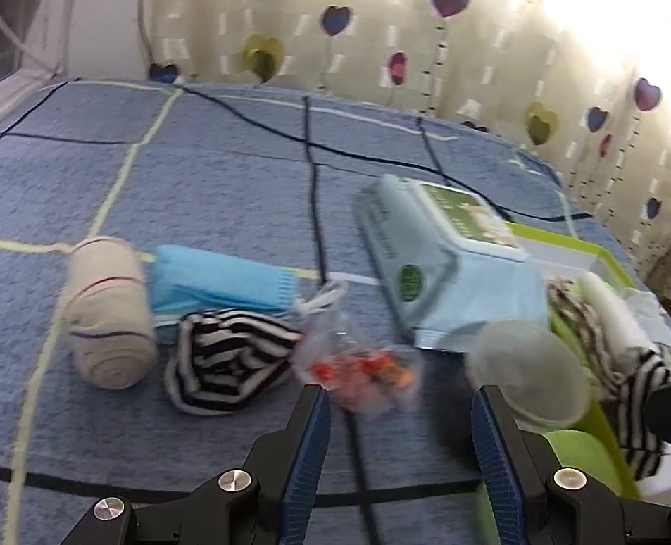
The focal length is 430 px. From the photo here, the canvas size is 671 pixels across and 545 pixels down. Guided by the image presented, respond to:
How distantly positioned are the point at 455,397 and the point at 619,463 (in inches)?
4.35

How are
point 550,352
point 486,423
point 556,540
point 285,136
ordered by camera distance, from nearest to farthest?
point 556,540 < point 486,423 < point 550,352 < point 285,136

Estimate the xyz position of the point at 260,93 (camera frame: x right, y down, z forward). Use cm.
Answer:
(-10.4, -23.4, 53.1)

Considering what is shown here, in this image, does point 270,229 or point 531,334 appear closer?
point 531,334

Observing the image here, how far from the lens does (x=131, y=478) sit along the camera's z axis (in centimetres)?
16.4

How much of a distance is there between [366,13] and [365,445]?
53.2 cm

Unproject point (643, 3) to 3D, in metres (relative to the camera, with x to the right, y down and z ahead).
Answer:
(0.466, -0.440, 0.456)

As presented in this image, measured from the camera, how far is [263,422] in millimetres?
205

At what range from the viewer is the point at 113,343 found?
17.5 cm

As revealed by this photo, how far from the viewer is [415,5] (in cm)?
52.3

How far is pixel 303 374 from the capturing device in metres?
0.208

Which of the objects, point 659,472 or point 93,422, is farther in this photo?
point 659,472

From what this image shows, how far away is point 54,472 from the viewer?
0.499ft

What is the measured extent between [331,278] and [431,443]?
13.2cm

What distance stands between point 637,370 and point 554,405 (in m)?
0.091

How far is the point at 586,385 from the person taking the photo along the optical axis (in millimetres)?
196

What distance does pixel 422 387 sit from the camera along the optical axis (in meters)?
0.246

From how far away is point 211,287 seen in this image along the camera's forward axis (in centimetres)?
23.0

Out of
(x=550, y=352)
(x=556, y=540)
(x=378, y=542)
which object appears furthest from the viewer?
(x=550, y=352)

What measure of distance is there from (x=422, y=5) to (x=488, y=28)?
0.336ft

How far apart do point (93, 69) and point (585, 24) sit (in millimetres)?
769

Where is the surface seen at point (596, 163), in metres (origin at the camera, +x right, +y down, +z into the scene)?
(0.482, -0.213, 0.689)

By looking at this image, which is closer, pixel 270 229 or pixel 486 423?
pixel 486 423
